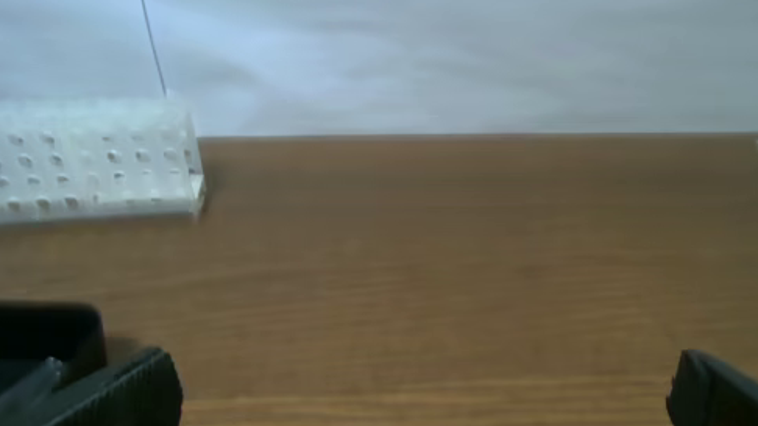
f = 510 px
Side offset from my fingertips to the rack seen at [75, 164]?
Left: 292 mm.
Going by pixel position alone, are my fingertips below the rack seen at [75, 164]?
Yes.
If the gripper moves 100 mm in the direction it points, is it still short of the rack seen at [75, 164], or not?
Yes.
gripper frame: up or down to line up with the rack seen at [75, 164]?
Down.
